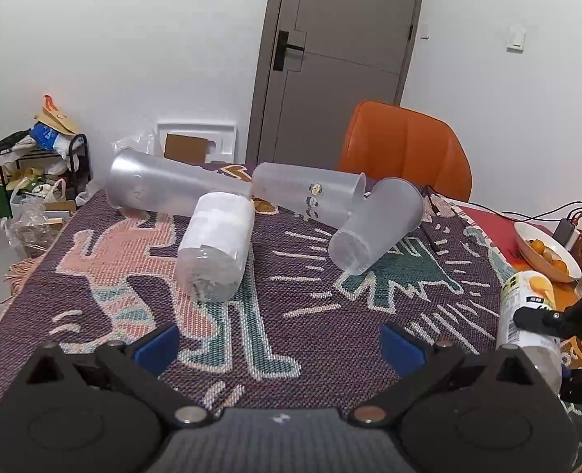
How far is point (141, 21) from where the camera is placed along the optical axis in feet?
3.839

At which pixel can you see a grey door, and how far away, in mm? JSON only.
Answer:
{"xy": [340, 61], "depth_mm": 1473}

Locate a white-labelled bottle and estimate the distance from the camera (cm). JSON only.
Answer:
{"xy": [213, 244], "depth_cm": 24.3}

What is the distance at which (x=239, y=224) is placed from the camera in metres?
0.271

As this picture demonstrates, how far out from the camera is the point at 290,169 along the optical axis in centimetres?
40.9

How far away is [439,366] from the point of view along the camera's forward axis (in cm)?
7.7

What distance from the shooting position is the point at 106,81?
4.277 feet

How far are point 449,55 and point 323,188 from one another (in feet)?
4.489

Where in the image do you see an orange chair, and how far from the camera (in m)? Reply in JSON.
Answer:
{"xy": [403, 152], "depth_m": 0.858}

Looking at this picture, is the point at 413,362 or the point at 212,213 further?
the point at 212,213

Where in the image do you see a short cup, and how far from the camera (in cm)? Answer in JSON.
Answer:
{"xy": [377, 225], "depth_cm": 34.0}

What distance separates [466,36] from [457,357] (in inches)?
61.21

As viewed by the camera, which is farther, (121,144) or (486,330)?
(121,144)

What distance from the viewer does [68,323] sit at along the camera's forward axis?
206 millimetres

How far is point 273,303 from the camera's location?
279 mm

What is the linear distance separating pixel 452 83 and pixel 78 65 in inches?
76.95

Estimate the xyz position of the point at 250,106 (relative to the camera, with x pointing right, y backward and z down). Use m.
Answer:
(-0.217, -1.554, -0.712)

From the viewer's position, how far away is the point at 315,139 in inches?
66.90

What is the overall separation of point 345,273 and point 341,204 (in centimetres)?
8.5

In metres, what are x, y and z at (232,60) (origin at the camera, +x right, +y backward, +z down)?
(-0.298, -1.399, -0.931)

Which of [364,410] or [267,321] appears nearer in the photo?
[364,410]
